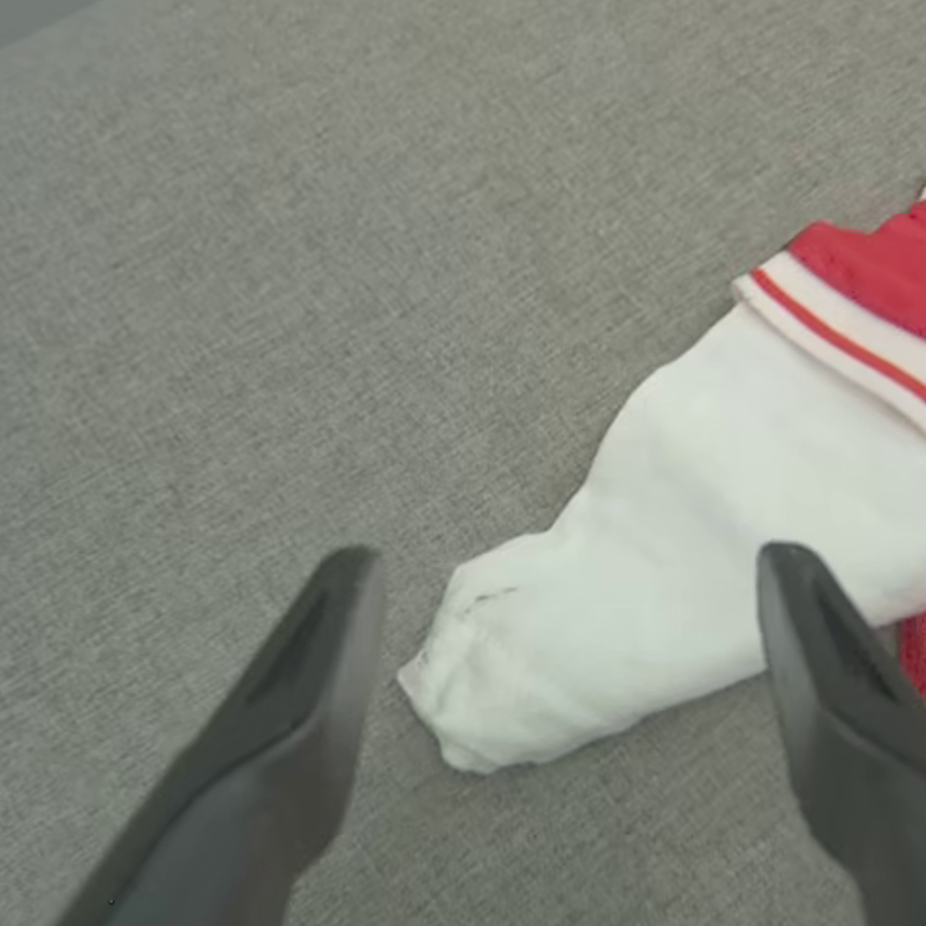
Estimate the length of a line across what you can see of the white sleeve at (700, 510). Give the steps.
Actual span: about 9.8 cm
Edge pixels: (436, 614), (913, 427)
Apparent span = sqrt((913 - 436)^2 + (614 - 427)^2) = 512 px
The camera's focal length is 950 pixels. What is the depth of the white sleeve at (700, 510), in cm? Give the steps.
Depth = focal length * actual span / apparent span = 950 * 9.8 / 512 = 18.2 cm
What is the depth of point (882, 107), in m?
0.254
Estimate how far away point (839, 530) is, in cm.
17.4
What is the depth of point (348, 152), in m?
0.246
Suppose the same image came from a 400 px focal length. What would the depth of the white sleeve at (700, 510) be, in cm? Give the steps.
Depth = focal length * actual span / apparent span = 400 * 9.8 / 512 = 7.7 cm
